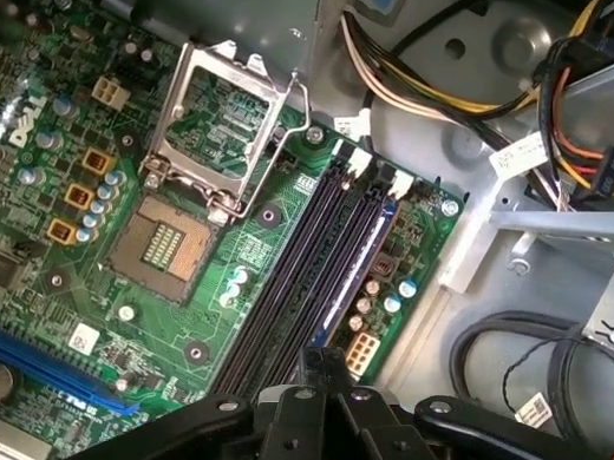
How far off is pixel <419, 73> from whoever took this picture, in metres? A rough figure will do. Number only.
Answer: 0.23
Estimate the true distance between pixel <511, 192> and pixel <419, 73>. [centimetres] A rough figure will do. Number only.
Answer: 7
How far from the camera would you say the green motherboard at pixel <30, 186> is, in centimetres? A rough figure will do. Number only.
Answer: 22
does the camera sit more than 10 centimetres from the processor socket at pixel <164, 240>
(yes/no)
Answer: yes
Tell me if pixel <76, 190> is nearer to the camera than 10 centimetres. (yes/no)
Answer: no
